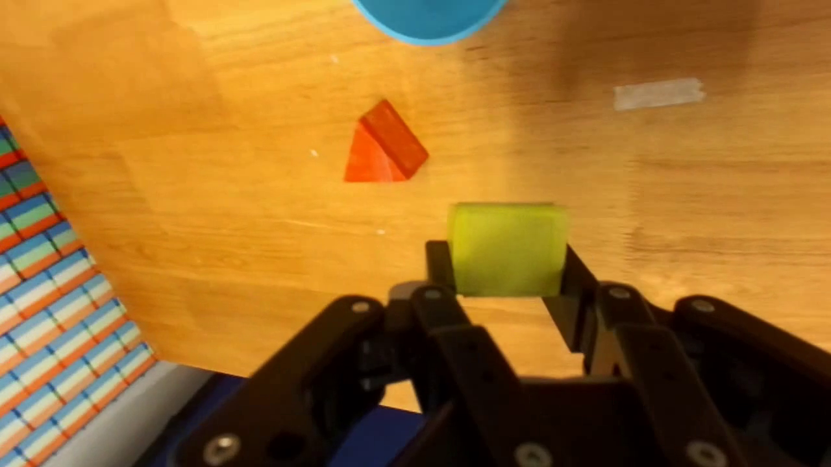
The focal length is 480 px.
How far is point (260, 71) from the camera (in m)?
0.345
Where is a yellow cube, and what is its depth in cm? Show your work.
Position in the image: (508, 249)
Edges: (450, 250), (567, 250)
Apparent size = 567 - 450 = 117 px
Physical size ≈ 3.6 cm
Distance from the camera = focal length · physical size / apparent size = 480 · 3.6 / 117 = 14.8 cm
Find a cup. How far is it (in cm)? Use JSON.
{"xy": [431, 20], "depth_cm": 22.7}
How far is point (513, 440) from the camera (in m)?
0.070
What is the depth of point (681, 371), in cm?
8.9
